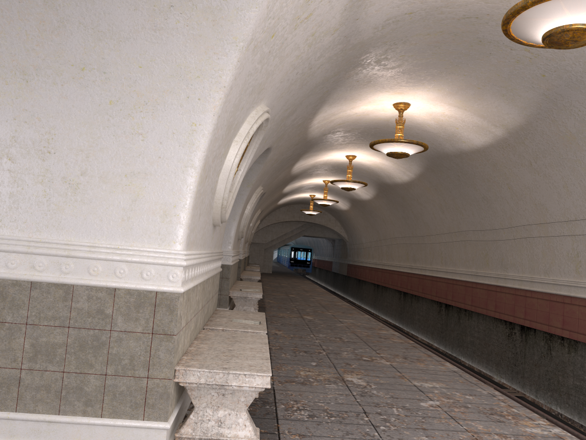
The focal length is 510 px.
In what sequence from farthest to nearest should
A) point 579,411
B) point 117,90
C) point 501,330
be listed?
point 501,330 > point 579,411 > point 117,90

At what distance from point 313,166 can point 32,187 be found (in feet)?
39.3

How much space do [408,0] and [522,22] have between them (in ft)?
4.17

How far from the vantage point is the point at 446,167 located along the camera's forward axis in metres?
11.3

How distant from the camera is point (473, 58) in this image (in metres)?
6.62

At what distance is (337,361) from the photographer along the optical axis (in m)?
6.23

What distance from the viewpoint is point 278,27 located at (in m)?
3.36

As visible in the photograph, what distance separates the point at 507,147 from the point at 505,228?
227cm

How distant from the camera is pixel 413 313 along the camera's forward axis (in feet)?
54.4

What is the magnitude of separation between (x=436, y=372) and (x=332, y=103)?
13.8ft

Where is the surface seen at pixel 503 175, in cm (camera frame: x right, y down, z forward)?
(393, -83, 946)

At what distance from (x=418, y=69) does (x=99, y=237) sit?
17.9 feet

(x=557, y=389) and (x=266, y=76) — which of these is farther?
(x=557, y=389)

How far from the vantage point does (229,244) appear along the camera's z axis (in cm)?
914

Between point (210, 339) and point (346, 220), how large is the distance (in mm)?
21759

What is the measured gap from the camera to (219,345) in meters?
3.98

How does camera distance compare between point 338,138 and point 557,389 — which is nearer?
point 557,389

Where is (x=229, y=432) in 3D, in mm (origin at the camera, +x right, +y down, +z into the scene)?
(-404, 1343, 3213)

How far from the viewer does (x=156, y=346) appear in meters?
3.10

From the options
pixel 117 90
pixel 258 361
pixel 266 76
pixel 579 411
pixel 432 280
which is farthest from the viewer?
pixel 432 280

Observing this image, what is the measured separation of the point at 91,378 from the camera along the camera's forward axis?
121 inches

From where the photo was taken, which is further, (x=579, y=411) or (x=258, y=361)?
(x=579, y=411)

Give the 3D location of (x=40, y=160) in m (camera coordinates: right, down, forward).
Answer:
(-1.54, -0.36, 3.10)
